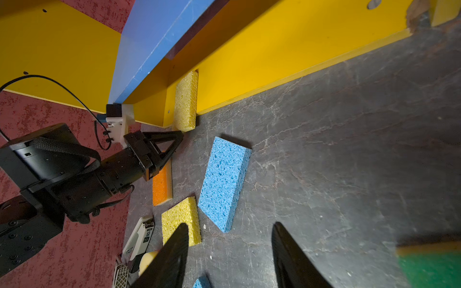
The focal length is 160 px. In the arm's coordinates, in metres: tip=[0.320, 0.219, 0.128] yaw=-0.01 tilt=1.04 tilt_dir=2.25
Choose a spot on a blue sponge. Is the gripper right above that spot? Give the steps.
Blue sponge: pixel (229, 157)
Going straight down, the gripper lands at: (308, 214)
Gap right in the image ≈ -0.102 m
Gap up in the image ≈ 0.067 m
Image right, in the arm's axes = (cos(yaw), sin(yaw)) = (cos(-0.01), sin(-0.01)) = (1.000, -0.010)
Image up, in the arm's axes = (-sin(yaw), cos(yaw)) = (0.010, 1.000)
Move = gap right × image right + gap up × image up = -0.102 × (1.000, -0.010) + 0.067 × (0.010, 1.000) = (-0.101, 0.068) m
Target = tip + move = (0.320, 0.219) + (-0.101, 0.068) = (0.219, 0.287) m
Distance to move = √((-0.101)² + 0.068²) = 0.122 m
Lined up (within 0.02 m)? 0.122 ≥ 0.02, so no
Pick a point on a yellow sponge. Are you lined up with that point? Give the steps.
Yellow sponge: pixel (188, 85)
Going straight down, the gripper lands at: (308, 214)
Gap right in the image ≈ -0.211 m
Gap up in the image ≈ 0.227 m
Image right, in the arm's axes = (cos(yaw), sin(yaw)) = (cos(-0.01), sin(-0.01)) = (1.000, -0.010)
Image up, in the arm's axes = (-sin(yaw), cos(yaw)) = (0.010, 1.000)
Move = gap right × image right + gap up × image up = -0.211 × (1.000, -0.010) + 0.227 × (0.010, 1.000) = (-0.209, 0.229) m
Target = tip + move = (0.320, 0.219) + (-0.209, 0.229) = (0.111, 0.448) m
Distance to move = √((-0.209)² + 0.229²) = 0.310 m
Lined up (within 0.02 m)? 0.310 ≥ 0.02, so no
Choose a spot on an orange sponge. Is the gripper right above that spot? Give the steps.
Orange sponge: pixel (162, 189)
Going straight down, the gripper lands at: (308, 214)
Gap right in the image ≈ -0.320 m
Gap up in the image ≈ 0.021 m
Image right, in the arm's axes = (cos(yaw), sin(yaw)) = (cos(-0.01), sin(-0.01)) = (1.000, -0.010)
Image up, in the arm's axes = (-sin(yaw), cos(yaw)) = (0.010, 1.000)
Move = gap right × image right + gap up × image up = -0.320 × (1.000, -0.010) + 0.021 × (0.010, 1.000) = (-0.320, 0.024) m
Target = tip + move = (0.320, 0.219) + (-0.320, 0.024) = (0.000, 0.243) m
Distance to move = √((-0.320)² + 0.024²) = 0.321 m
Lined up (within 0.02 m)? 0.321 ≥ 0.02, so no
